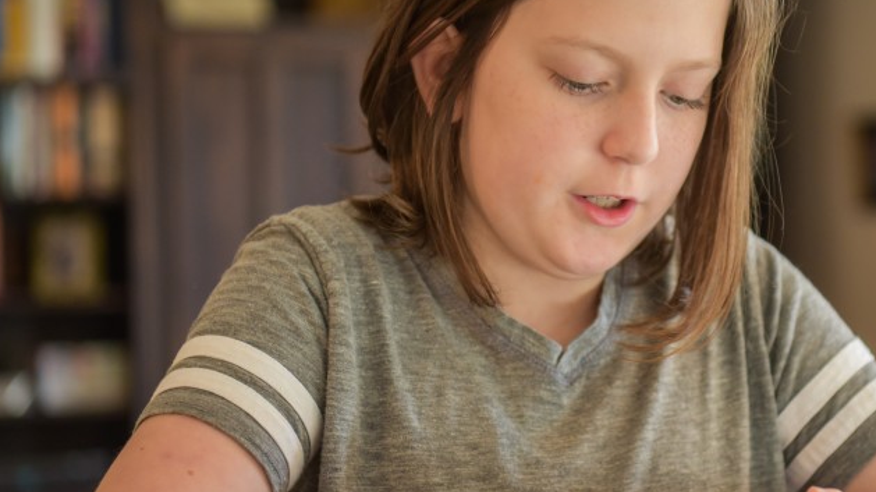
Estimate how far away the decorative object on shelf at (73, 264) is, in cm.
459.0
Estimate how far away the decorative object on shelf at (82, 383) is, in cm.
454.3
